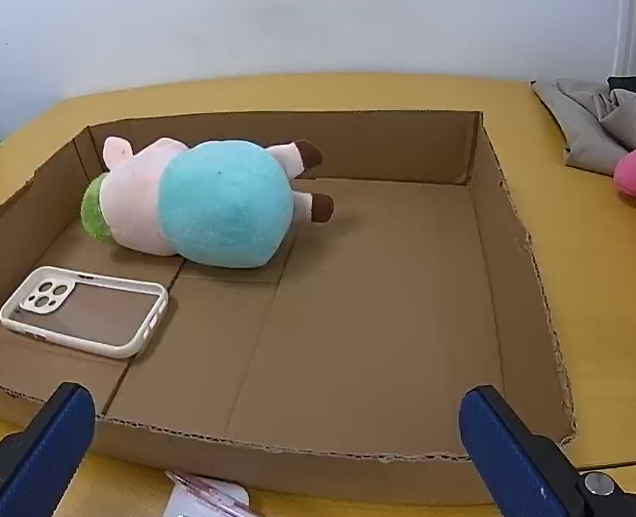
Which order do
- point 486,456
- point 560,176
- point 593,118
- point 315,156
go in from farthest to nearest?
point 593,118, point 560,176, point 315,156, point 486,456

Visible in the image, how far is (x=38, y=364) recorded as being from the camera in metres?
0.285

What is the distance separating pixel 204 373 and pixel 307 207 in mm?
163

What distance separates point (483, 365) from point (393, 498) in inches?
4.56

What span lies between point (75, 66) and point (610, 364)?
114.8cm

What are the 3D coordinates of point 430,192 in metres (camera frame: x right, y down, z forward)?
(0.117, -0.068, 0.445)

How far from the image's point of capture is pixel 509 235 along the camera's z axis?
0.286 meters

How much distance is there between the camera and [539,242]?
1.258 feet

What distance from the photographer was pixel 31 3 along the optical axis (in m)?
0.778

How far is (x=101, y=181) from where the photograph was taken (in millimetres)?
350

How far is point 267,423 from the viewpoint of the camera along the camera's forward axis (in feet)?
0.828

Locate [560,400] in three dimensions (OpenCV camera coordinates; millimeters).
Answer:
(110, 63, 171)

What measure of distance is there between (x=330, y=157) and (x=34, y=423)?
1.350 feet

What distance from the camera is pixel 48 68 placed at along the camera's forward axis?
35.03 inches

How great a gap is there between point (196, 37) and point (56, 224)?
23.68 inches

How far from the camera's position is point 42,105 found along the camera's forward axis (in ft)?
3.150

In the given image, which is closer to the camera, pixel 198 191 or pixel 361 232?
pixel 198 191

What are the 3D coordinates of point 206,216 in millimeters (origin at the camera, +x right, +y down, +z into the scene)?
(-81, -30, 313)

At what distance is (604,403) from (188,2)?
37.17 inches

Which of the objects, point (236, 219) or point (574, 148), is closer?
point (236, 219)

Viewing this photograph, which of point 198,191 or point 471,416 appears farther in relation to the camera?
point 198,191

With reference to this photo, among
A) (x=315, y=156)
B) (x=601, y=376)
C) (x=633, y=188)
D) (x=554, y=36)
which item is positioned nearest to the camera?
(x=601, y=376)

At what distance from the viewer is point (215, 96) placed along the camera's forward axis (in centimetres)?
77.6
